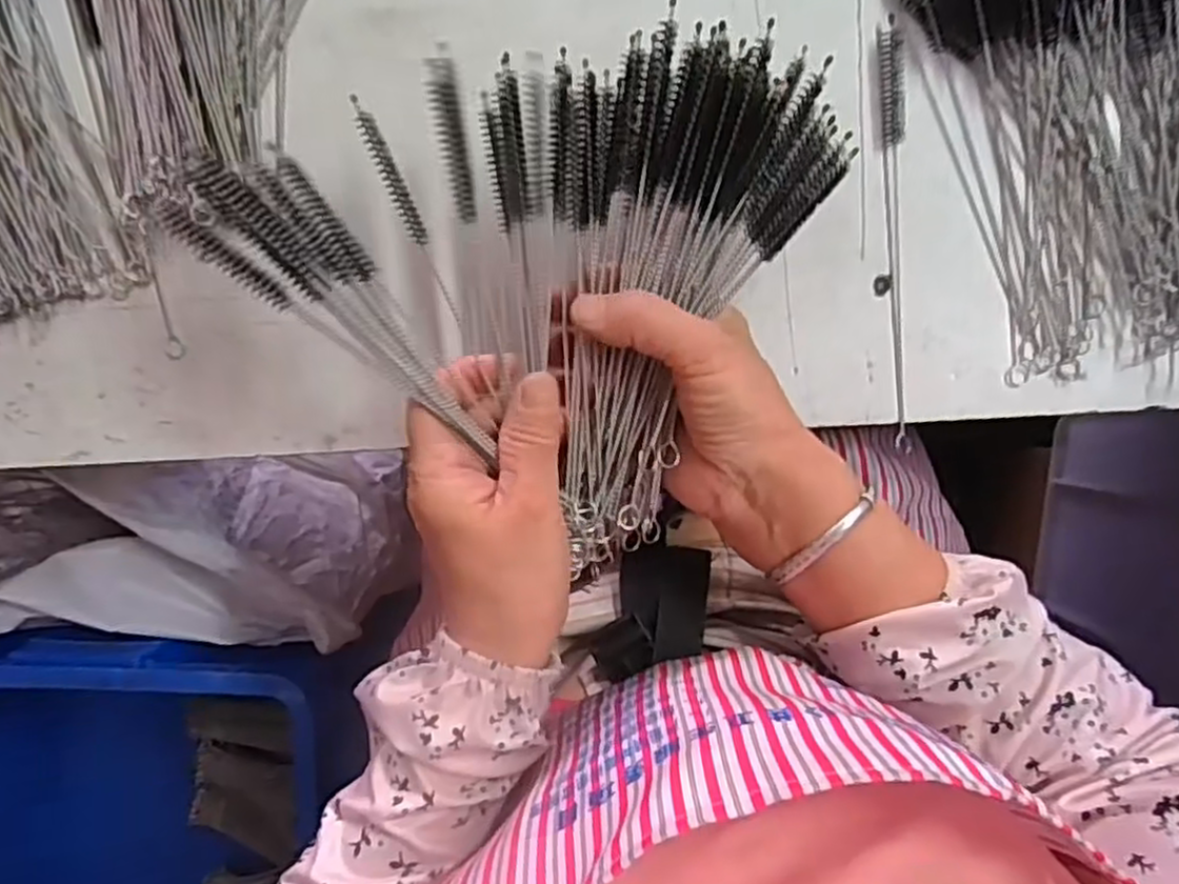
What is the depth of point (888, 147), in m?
0.367
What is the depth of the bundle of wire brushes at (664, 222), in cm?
31.1
